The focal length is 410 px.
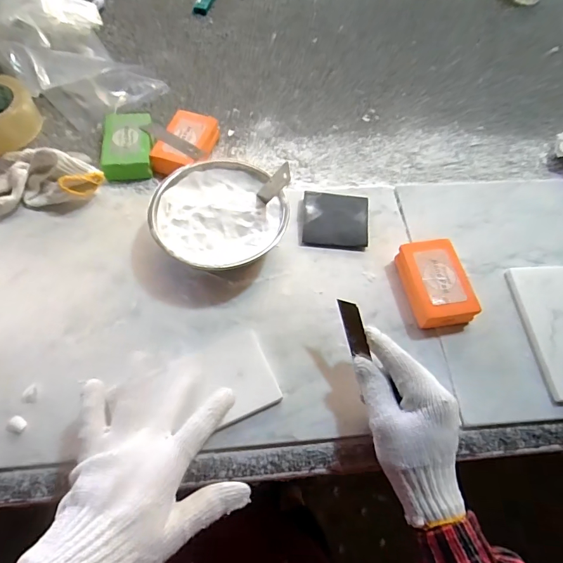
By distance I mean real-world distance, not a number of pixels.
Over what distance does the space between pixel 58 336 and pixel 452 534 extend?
39.5cm

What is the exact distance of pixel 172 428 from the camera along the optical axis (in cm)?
33.4

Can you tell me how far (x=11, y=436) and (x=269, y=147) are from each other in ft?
1.50

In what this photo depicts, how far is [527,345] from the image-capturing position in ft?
1.41

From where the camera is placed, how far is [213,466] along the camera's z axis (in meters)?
0.37

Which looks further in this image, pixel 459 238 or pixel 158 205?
pixel 459 238

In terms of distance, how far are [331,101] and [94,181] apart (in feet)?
1.26

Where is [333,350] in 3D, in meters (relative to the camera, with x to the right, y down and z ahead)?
(0.054, 0.072, 0.420)

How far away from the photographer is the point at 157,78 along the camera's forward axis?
0.64m

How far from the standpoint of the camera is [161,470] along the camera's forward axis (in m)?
0.29

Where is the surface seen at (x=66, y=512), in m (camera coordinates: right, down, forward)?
(-0.144, 0.155, 0.271)

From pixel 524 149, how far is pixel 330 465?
1.799 feet

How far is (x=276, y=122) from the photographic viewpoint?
0.61 meters

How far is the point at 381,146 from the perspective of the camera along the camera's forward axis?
1.956 ft

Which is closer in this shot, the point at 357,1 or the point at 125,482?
the point at 125,482

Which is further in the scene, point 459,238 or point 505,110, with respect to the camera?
point 505,110

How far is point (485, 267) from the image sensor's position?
483 millimetres

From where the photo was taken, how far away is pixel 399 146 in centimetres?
60.0

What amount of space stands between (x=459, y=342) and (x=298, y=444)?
0.20 meters

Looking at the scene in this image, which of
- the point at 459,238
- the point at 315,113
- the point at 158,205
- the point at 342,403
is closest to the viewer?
the point at 342,403

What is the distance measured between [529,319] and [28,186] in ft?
1.96

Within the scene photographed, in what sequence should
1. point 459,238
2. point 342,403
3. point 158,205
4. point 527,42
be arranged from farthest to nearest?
point 527,42 → point 459,238 → point 158,205 → point 342,403

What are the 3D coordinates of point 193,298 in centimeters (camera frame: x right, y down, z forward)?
(-9.6, 1.9, 44.0)
